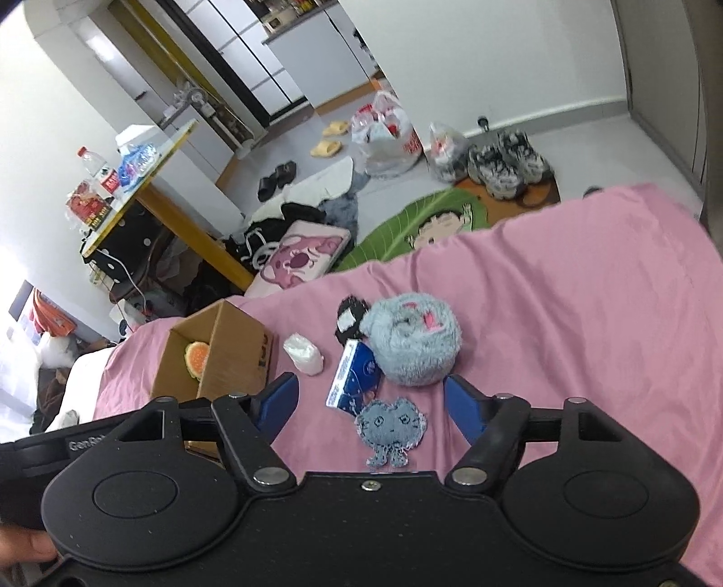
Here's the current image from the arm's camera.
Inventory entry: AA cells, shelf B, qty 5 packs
Q: Order the furry plush at (414,346) and the point at (271,377) by distance to the camera: which is closest? Format: JSON
A: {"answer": "furry plush at (414,346)"}
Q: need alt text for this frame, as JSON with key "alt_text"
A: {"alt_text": "A black gripper above a bed with a pink sheet, soft toys and an open box, in a cluttered room."}
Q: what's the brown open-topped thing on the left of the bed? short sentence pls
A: It's an open cardboard box.
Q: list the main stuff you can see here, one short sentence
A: There are soft toys, an open cardboard box, a blue and white item and a small white item on a pink sheet, with shoes, mats and plastic bags on the floor behind.
Q: Of the two, the point at (615,95) and the flat grey doll at (391,429), which one is farther back? Format: JSON
A: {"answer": "point at (615,95)"}
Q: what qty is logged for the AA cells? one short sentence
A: The logged quantity is 5 packs.
